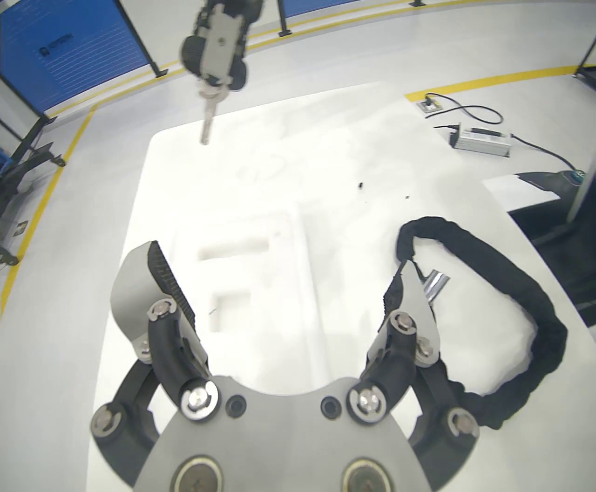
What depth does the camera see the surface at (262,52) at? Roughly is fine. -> Approx. 84 inches.
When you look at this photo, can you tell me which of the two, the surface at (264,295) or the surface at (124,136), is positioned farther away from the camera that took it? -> The surface at (124,136).
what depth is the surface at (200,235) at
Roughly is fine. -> Approx. 13 inches.
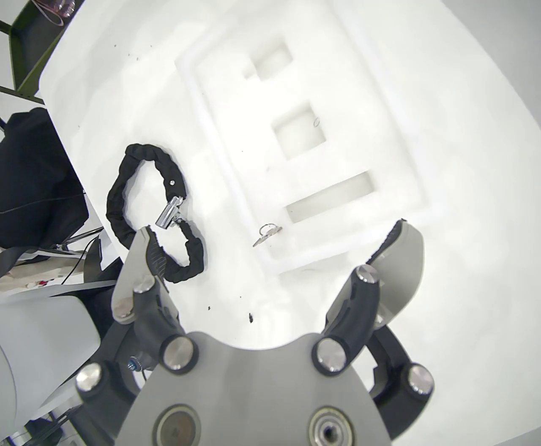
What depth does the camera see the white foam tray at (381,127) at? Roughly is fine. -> Approx. 8 inches.
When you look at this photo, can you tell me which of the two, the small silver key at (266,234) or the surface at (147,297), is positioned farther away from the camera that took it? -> The small silver key at (266,234).
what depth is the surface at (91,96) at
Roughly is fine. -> Approx. 14 inches.
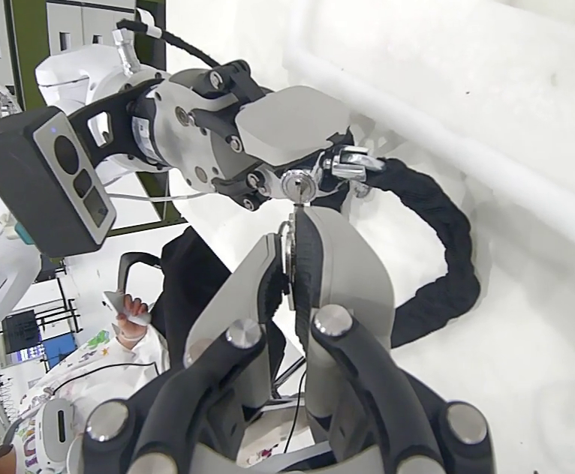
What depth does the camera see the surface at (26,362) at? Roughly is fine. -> Approx. 190 inches.
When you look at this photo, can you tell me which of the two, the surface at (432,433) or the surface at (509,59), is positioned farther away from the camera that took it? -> The surface at (509,59).
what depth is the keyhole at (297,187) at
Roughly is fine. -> Approx. 7 inches.
